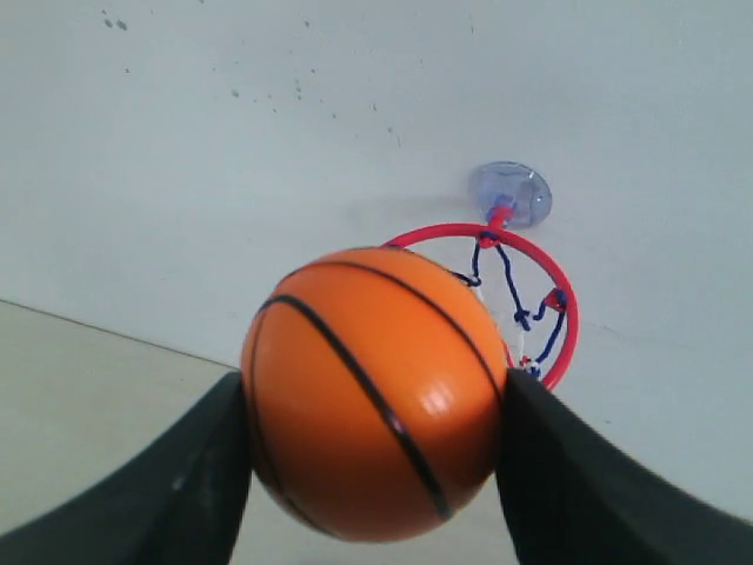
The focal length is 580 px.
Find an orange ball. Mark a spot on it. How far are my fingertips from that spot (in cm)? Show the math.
Where the fingertips would meet: at (372, 412), depth ~ 12.0 cm
Orange ball: at (374, 365), depth ~ 9.3 cm
Ahead = object depth - fingertip depth = 9.3 - 12.0 = -2.7 cm
Right of the fingertips ~ 0.1 cm
Down from the fingertips ~ -1.5 cm
Straight-line distance = sqrt(ahead**2 + right**2 + down**2) = sqrt((-2.7)**2 + 0.1**2 + (-1.5)**2) = 3.1 cm
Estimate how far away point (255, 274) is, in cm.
41.6
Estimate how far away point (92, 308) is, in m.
0.575
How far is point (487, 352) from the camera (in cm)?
10.4
